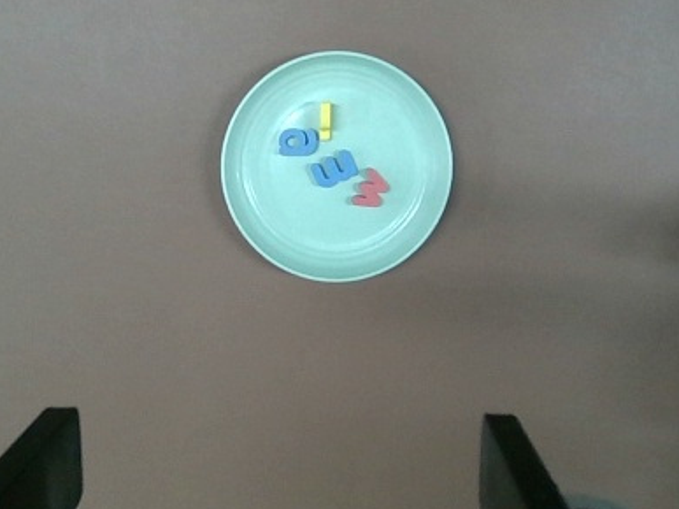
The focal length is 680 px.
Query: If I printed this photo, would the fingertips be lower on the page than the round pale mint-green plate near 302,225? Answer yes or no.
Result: yes
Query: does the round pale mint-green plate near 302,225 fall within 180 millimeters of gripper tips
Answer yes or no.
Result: no
